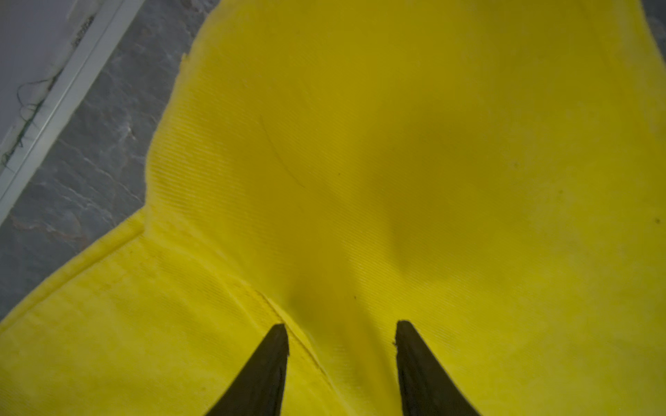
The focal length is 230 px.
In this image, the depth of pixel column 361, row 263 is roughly 12 centimetres.
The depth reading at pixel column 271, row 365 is 7 centimetres.
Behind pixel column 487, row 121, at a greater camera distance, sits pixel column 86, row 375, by 3 centimetres.
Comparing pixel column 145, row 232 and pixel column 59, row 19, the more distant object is pixel column 59, row 19.
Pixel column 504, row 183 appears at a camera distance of 11 centimetres.
